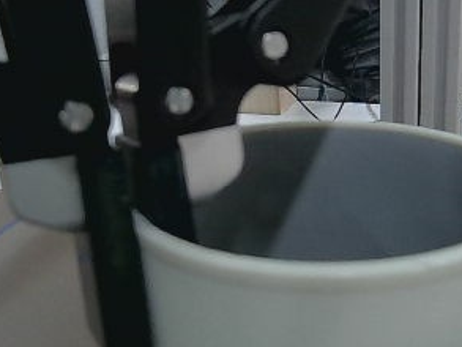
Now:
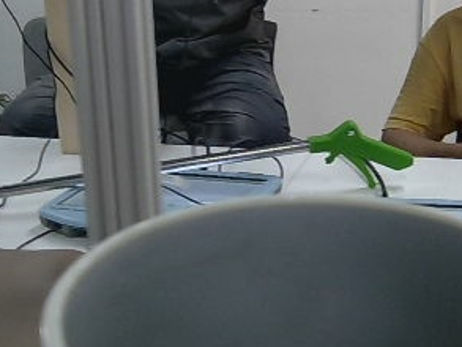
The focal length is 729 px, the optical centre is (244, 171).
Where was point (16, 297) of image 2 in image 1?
hidden
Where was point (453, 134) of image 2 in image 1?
out of view
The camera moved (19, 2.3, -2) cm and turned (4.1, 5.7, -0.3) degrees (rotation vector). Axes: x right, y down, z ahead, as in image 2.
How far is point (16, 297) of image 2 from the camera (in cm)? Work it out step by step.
Match in image 1: hidden, so can't triangulate
Depth by eye: about 61.6 cm
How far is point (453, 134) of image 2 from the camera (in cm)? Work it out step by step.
Match in image 1: out of view, so can't triangulate
Depth by eye: about 161.1 cm
